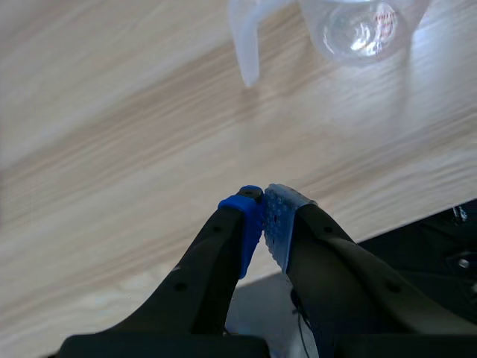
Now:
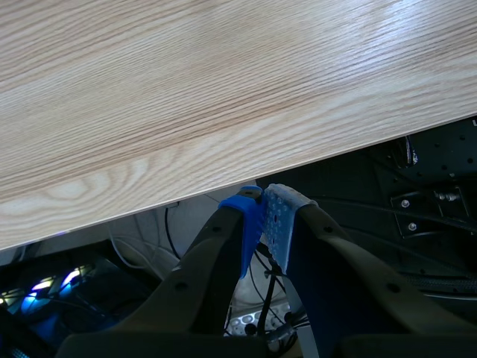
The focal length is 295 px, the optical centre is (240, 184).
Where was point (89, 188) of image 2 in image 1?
[156, 280]
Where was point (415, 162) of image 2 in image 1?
[464, 219]
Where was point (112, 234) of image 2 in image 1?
hidden
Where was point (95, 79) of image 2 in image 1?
[158, 182]
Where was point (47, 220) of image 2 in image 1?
[119, 312]
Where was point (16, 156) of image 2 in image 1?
[92, 254]
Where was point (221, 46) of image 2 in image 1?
[265, 145]
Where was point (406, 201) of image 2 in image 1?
[464, 261]
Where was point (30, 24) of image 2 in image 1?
[105, 143]
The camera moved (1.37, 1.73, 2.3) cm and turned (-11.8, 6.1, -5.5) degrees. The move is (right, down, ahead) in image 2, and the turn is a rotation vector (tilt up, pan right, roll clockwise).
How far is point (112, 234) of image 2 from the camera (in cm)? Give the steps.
In image 1: hidden, so can't triangulate
Depth ≈ 102.3 cm
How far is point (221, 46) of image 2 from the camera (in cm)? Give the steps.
In image 1: (265, 145)
Lens distortion: small
Corrected for the turn = (265, 145) rotated by (11.8, -6.1, 5.5) degrees = (241, 82)
Disparity in y = 82 - 46 = 36 px
Pixels from centre = 82 - 184 = -102 px
Depth = (focal length * move down - pixels from centre * move ahead) / disparity = (295 * 1.73 - (-102) * 2.3) / 36 = (510.35 - (-234.6)) / 36 = 744.95 / 36 = 20.7 cm
